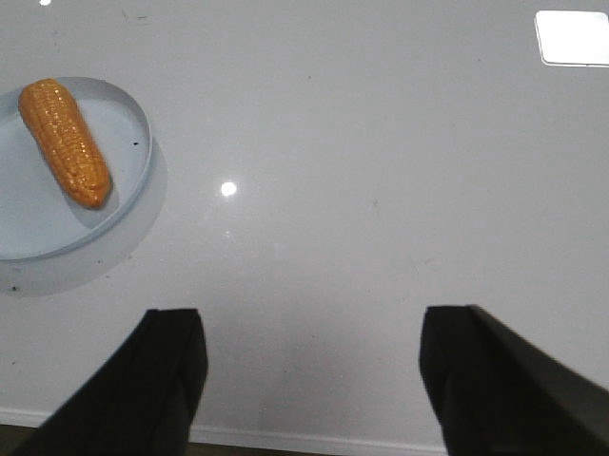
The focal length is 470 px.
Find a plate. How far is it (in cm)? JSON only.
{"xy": [43, 223], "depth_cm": 38.6}
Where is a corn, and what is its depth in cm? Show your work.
Pixel: (49, 111)
Endpoints: (44, 155), (90, 133)
Size in the image = √((90 − 44)² + (155 − 133)²) = 51 px
True size ≈ 4.0 cm
Depth = focal length × true size / size in the image = 470 × 4.0 / 51 = 36.9 cm
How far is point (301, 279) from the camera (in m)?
0.35
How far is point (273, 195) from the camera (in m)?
0.39
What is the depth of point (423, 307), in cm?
34.0
